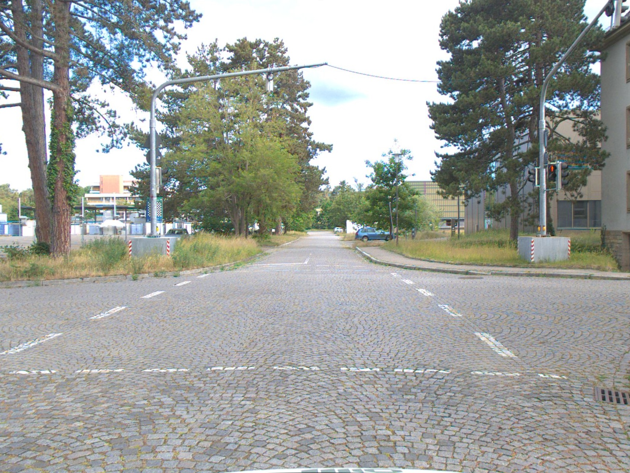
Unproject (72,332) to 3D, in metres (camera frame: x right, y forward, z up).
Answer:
(-3.51, 9.22, -1.32)

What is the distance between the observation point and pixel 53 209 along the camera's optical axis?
74.7 feet

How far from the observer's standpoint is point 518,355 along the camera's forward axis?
294 inches

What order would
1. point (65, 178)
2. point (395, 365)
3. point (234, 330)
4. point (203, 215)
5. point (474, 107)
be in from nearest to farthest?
point (395, 365), point (234, 330), point (65, 178), point (474, 107), point (203, 215)

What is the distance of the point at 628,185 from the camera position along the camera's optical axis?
3587 centimetres

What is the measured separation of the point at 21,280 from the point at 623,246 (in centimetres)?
3217

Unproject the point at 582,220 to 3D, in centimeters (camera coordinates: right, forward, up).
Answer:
(2663, 6322, 152)

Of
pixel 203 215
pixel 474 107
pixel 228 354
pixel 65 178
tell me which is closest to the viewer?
pixel 228 354

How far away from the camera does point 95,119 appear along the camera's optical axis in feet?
90.3

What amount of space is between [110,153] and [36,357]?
2311 cm

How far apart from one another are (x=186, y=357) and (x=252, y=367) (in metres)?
1.07

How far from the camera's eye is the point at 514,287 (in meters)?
15.0

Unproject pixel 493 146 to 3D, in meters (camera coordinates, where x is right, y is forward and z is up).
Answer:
(12.46, 44.24, 6.00)

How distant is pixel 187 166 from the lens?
2203 inches

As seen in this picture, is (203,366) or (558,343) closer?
(203,366)

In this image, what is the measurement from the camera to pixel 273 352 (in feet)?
24.7

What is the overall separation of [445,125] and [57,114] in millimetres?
24468

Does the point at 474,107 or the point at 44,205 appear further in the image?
the point at 474,107

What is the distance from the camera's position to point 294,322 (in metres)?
9.73

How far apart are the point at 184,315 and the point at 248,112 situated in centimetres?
4490

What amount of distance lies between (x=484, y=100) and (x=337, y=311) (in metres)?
28.2

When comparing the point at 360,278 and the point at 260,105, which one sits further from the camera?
the point at 260,105

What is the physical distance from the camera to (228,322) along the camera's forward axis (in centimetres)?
984
